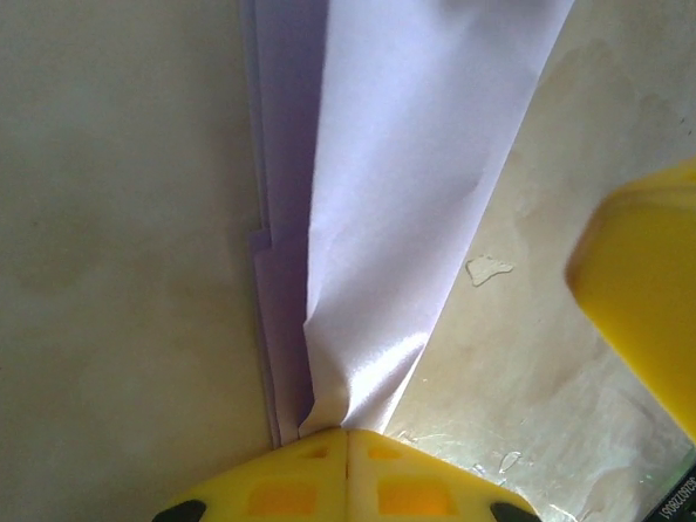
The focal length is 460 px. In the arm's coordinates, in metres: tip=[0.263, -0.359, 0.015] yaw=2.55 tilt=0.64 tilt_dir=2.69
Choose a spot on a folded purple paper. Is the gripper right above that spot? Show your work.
Folded purple paper: pixel (409, 176)
Where the gripper would land: (342, 449)
Error right in the image ≈ 0.013 m
Error up in the image ≈ 0.054 m
Image right, in the arm's axes = (cos(yaw), sin(yaw)) = (cos(2.55), sin(2.55)) = (-0.830, 0.558)
Image up, in the arm's axes = (-sin(yaw), cos(yaw)) = (-0.558, -0.830)
Move = error right * image right + error up * image up = 0.013 * (-0.830, 0.558) + 0.054 * (-0.558, -0.830) = (-0.041, -0.038) m
New position = tip + move = (0.263, -0.359) + (-0.041, -0.038) = (0.222, -0.397) m
Distance to move = sqrt((-0.041)^2 + (-0.038)^2) = 0.056 m
Lined up (within 0.02 m)? 0.056 >= 0.02, so no
